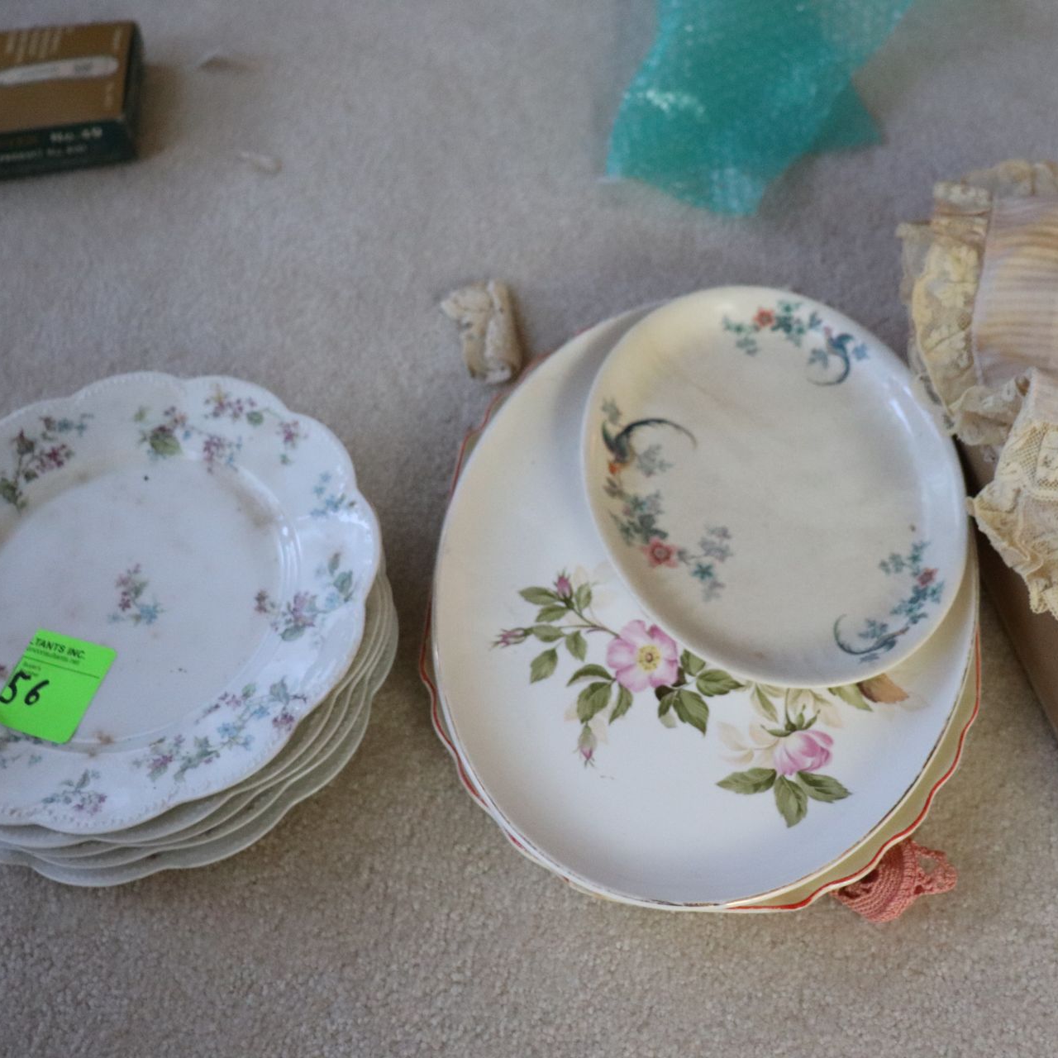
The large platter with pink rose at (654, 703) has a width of 8.9 inches.
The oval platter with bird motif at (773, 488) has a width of 6.3 inches.
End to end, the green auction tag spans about 2.0 inches.
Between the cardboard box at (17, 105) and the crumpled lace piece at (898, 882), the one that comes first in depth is the crumpled lace piece.
